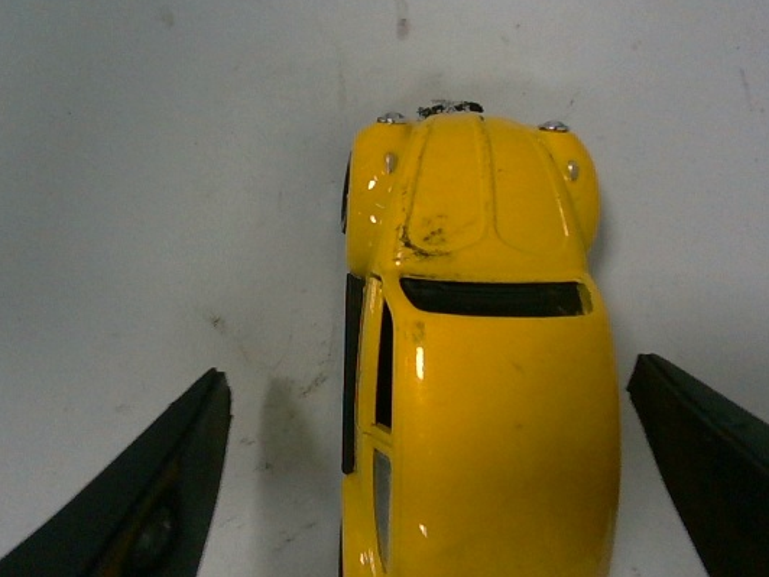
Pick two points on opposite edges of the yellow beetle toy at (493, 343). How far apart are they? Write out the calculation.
Actual size ≈ 4.8 cm
Opposite edges: (344, 343), (613, 344)
Apparent size = sqrt((613 - 344)^2 + (344 - 343)^2) = 269 px
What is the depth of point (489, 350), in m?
0.087
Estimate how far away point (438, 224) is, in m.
0.097
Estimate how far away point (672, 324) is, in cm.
13.3
